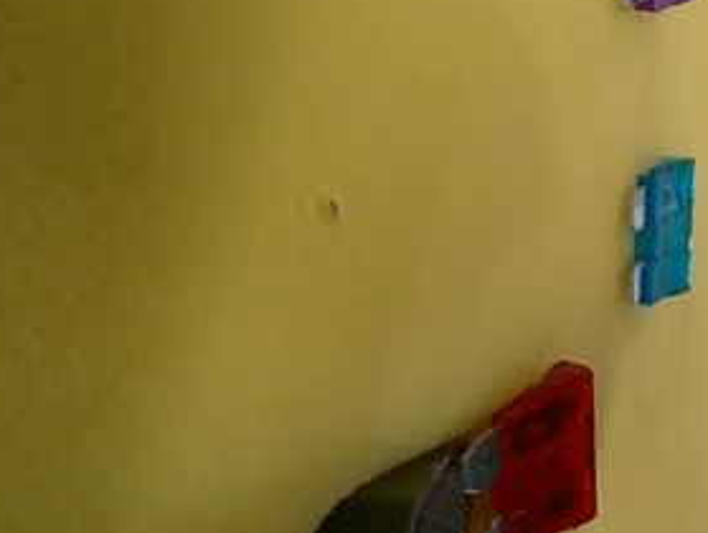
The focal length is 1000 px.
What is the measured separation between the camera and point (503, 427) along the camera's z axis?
3.62 inches

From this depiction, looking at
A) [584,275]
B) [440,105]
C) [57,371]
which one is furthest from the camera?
[584,275]

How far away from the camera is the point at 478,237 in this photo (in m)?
0.09

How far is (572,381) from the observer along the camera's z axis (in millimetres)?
97

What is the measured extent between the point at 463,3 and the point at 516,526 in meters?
0.05

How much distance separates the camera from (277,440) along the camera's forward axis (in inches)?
2.66

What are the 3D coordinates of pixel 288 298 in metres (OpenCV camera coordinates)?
(-0.004, 0.002, 0.067)

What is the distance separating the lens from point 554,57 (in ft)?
0.33

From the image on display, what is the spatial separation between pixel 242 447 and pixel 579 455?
4.4cm

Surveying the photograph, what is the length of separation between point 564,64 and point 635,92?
0.079ft

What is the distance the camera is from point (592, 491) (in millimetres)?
99

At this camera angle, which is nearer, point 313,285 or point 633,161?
point 313,285

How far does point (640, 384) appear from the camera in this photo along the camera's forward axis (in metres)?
0.14

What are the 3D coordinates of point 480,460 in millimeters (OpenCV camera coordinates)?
(11, 18, 89)

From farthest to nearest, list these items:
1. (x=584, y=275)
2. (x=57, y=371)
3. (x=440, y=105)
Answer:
(x=584, y=275) → (x=440, y=105) → (x=57, y=371)

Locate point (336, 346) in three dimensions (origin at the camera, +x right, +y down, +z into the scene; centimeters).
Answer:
(-0.1, 0.6, 7.2)

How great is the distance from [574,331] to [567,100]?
0.03 meters

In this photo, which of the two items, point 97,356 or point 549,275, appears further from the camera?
point 549,275

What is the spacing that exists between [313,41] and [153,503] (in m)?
0.03

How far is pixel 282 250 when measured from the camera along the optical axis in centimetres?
6.6

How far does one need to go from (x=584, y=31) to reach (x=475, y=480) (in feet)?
0.16

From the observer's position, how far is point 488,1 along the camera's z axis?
0.09 meters

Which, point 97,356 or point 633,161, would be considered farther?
point 633,161
